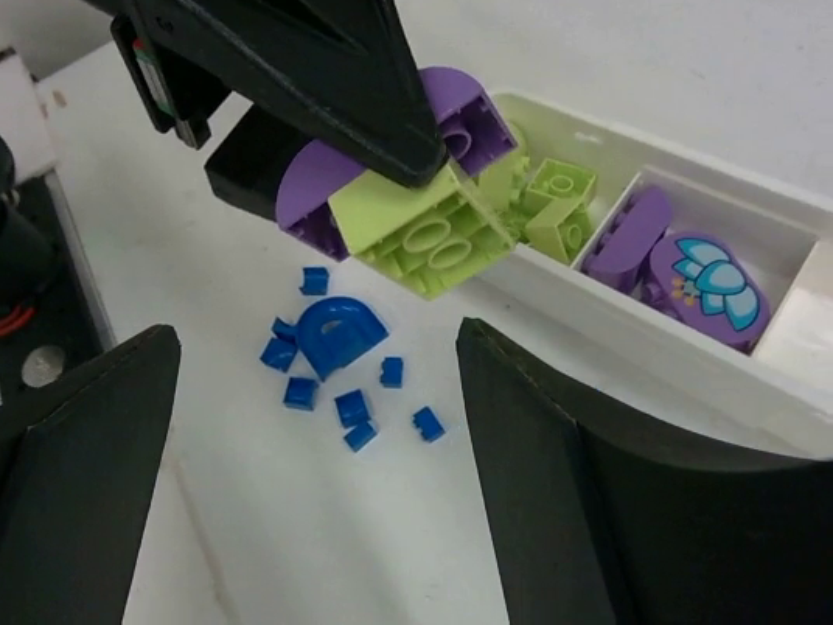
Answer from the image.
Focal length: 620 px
If a robot mixed up left and right and fetched what it thought was the left one of the tiny blue brick at (431, 429) and the chunky purple block at (697, 282) in this image, which would it bring, the chunky purple block at (697, 282) or the tiny blue brick at (431, 429)? Answer: the chunky purple block
Asked to hand over the left-hand one of the two as seen in the picture, which would you give, the tiny blue brick at (431, 429) or the chunky purple block at (697, 282)? Answer: the tiny blue brick
